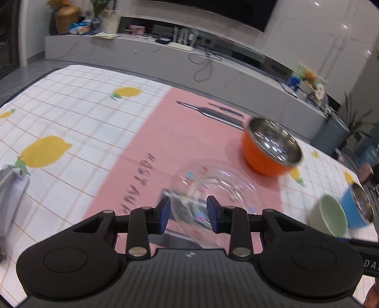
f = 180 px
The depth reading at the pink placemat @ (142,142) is 30.0 cm.
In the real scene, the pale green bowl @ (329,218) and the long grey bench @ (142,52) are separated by 159.3 cm, point to point.
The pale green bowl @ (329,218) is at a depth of 26.7 cm.
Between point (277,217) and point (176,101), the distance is 38.7 cm.
